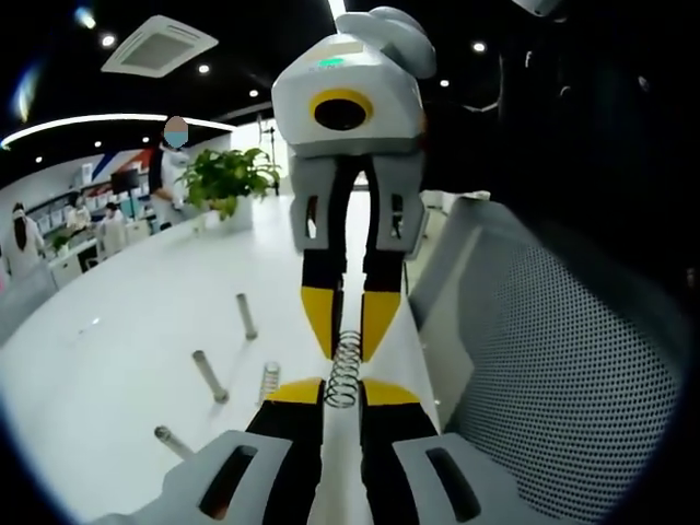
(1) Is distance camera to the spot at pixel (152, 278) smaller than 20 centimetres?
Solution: no
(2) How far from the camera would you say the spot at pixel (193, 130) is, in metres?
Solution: The spot at pixel (193, 130) sits about 3.664 metres away.
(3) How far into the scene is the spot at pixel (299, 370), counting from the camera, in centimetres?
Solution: Roughly 21.2 centimetres.
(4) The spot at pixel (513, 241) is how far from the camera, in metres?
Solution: 0.187 metres.
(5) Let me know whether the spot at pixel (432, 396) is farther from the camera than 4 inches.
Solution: yes
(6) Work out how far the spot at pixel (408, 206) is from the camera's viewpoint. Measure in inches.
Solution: 4.9 inches or so.
